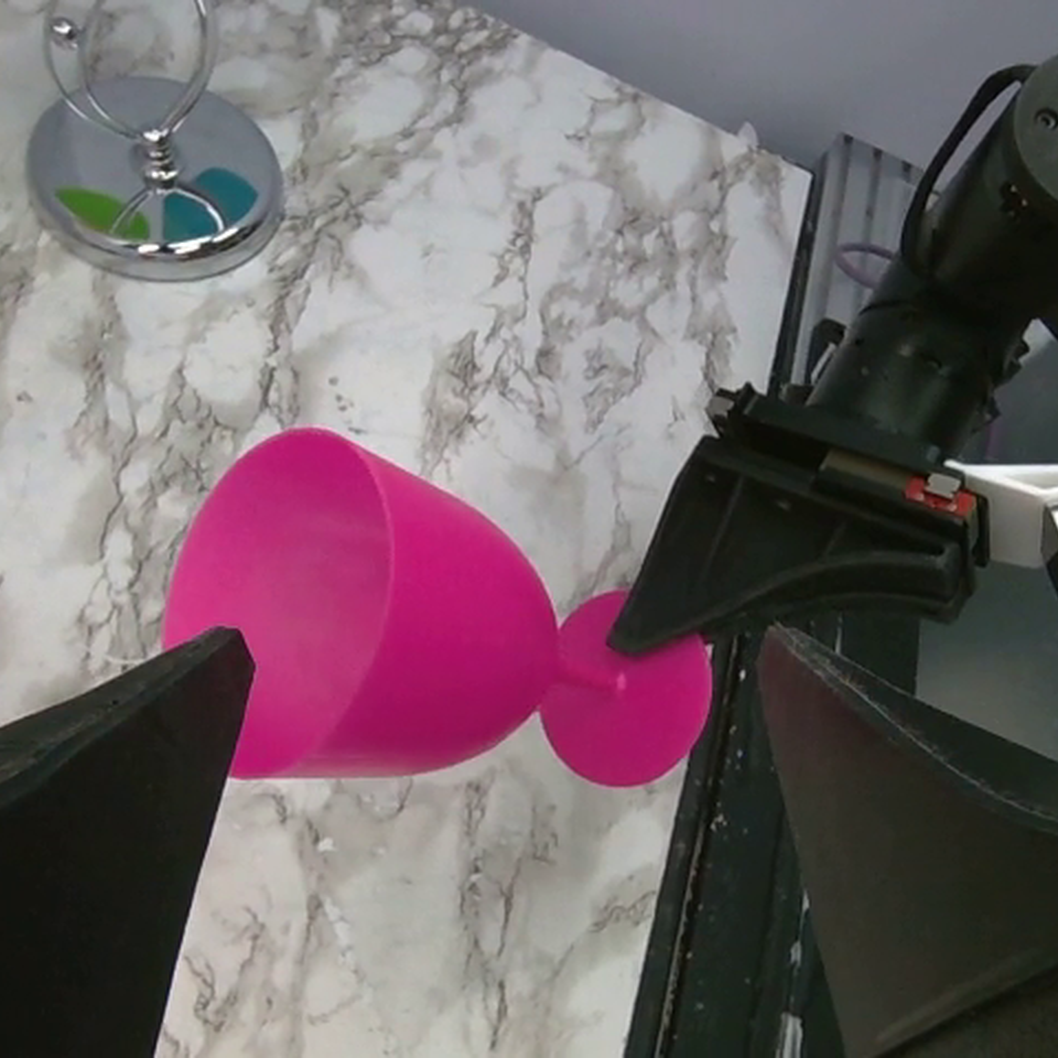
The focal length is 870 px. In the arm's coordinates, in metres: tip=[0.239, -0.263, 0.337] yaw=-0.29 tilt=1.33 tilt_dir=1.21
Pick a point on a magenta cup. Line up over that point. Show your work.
Magenta cup: pixel (395, 618)
Spot straight below the gripper: (443, 729)
Error right in the image ~ -0.015 m
Error up in the image ~ 0.016 m
Image right, in the arm's axes = (cos(yaw), sin(yaw)) = (cos(-0.29), sin(-0.29)) = (0.958, -0.286)
Image up, in the arm's axes = (-sin(yaw), cos(yaw)) = (0.286, 0.958)
Move = error right * image right + error up * image up = -0.015 * (0.958, -0.286) + 0.016 * (0.286, 0.958) = (-0.010, 0.020) m
New position = tip + move = (0.239, -0.263) + (-0.010, 0.020) = (0.229, -0.243) m
Distance to move = sqrt((-0.010)**2 + 0.020**2) = 0.022 m
Lined up before the move (within 0.02 m)? 0.022 >= 0.02, so no
